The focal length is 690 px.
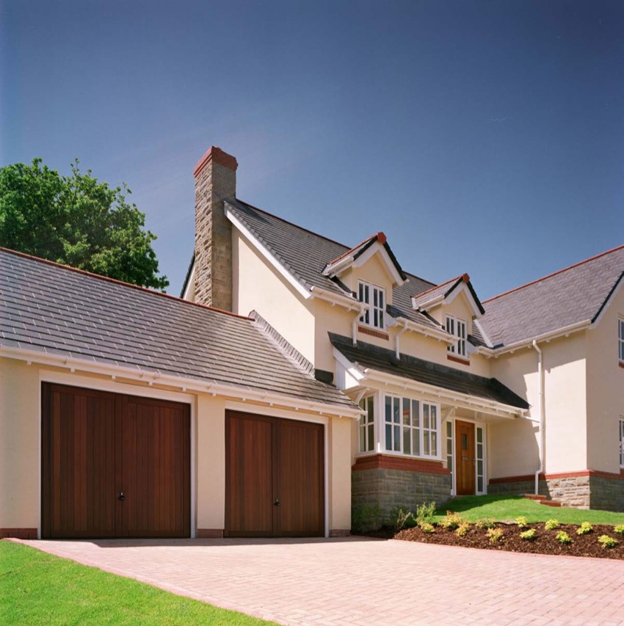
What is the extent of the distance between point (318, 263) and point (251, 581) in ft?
44.7

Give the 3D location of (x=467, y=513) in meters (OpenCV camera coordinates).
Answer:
(3.99, 5.14, 17.70)

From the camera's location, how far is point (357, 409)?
18.0 m

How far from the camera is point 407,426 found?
19.5 m

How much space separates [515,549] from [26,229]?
27.3m

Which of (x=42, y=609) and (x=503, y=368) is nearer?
(x=42, y=609)

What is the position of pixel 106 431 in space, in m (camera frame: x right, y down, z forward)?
(-3.94, 2.28, 13.21)

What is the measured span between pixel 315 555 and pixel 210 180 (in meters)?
13.7

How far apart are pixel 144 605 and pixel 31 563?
2450 millimetres

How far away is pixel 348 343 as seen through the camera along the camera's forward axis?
1994cm

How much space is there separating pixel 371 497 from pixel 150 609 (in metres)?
12.2

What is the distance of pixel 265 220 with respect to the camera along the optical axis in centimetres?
2241

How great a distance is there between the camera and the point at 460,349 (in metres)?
24.4

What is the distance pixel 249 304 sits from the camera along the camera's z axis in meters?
21.1

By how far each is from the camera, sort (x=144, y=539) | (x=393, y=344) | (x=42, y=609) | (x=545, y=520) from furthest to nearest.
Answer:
(x=393, y=344), (x=545, y=520), (x=144, y=539), (x=42, y=609)

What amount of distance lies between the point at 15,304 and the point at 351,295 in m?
9.68

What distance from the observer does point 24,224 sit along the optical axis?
32344 millimetres

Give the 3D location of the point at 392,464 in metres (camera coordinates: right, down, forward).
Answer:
(2.17, 4.08, 18.61)

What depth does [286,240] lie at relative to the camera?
21.7 m

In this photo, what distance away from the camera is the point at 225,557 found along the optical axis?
10664 mm

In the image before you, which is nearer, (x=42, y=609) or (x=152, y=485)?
(x=42, y=609)

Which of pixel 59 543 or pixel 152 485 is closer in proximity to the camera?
pixel 59 543

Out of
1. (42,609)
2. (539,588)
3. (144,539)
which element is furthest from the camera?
(144,539)
